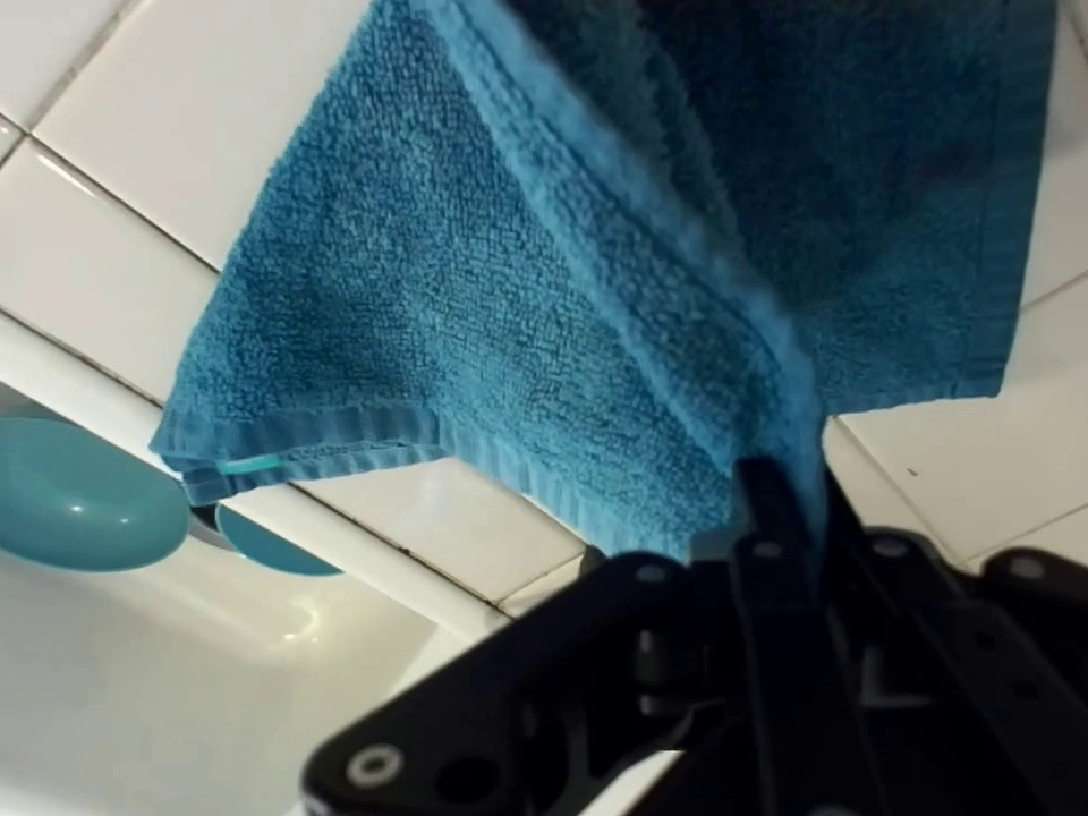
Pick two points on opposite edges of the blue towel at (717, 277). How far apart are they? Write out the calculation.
Physical size ≈ 22.3 cm
Edges: (222, 277), (1021, 277)
Apparent size = 1021 − 222 = 799 px
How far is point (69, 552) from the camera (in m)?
0.558
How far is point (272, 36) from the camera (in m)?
0.197
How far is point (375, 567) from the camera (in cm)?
33.2
